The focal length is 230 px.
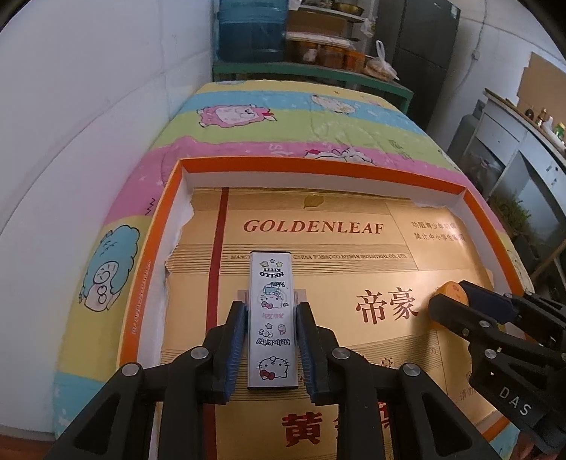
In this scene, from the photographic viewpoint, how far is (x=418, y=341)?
0.120m

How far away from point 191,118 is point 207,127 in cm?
5.6

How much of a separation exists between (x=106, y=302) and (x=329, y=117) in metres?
0.382

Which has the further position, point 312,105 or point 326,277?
point 312,105

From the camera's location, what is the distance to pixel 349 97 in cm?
47.5

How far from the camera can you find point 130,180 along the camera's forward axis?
0.206 meters

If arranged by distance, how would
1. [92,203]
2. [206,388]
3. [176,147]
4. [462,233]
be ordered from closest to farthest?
1. [206,388]
2. [92,203]
3. [462,233]
4. [176,147]

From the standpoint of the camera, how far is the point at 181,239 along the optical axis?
15.6cm

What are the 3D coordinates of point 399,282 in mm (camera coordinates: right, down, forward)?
(83, 36, 148)

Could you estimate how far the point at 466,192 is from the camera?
0.205 metres

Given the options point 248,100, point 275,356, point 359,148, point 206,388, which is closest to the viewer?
point 206,388

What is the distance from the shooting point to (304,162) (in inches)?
7.28

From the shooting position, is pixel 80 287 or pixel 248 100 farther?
pixel 248 100

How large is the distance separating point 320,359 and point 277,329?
42mm

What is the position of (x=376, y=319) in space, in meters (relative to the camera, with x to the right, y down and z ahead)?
(0.059, 0.054, 0.129)

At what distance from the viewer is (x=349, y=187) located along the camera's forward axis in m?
0.203

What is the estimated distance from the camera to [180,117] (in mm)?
321

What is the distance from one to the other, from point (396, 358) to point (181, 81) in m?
0.535

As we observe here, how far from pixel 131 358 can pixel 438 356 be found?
0.183 metres

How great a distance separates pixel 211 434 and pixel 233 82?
628mm

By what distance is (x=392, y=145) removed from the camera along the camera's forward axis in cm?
31.4

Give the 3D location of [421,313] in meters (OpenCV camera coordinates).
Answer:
(0.097, 0.056, 0.133)

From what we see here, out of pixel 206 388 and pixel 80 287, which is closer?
pixel 206 388
